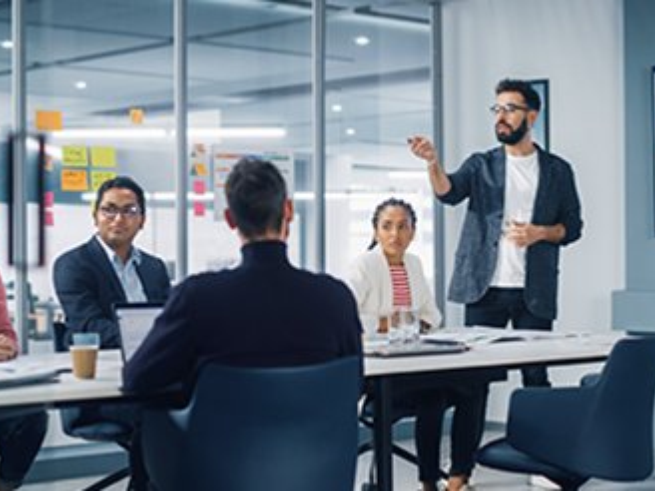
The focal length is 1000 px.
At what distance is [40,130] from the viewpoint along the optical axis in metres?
4.57

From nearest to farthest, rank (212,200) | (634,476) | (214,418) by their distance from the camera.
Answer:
(214,418), (634,476), (212,200)

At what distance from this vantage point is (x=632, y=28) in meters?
5.15

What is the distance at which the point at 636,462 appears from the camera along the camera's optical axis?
2.75 m

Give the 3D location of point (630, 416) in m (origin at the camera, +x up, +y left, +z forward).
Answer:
(-0.47, -0.83, 2.74)

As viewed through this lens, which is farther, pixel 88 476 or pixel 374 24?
pixel 374 24

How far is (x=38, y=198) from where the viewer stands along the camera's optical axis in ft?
15.0

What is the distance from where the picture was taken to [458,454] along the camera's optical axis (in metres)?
3.87

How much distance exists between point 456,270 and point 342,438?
2.16 meters

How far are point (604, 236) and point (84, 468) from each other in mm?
2954

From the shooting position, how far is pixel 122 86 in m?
4.86

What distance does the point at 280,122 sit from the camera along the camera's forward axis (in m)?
5.41

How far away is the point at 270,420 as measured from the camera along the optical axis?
2141 mm

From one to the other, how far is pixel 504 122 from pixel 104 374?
2.31 metres

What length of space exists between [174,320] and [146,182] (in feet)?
9.46

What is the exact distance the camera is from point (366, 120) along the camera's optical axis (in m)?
5.79

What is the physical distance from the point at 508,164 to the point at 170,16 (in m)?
1.92

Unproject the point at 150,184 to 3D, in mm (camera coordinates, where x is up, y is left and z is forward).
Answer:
(301, 873, 4943)

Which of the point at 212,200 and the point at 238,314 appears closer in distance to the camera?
the point at 238,314

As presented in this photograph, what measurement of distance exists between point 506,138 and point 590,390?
5.82ft

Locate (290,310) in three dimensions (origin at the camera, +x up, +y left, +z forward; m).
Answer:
(-0.14, 0.08, 2.19)

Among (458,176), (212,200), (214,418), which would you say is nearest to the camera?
(214,418)
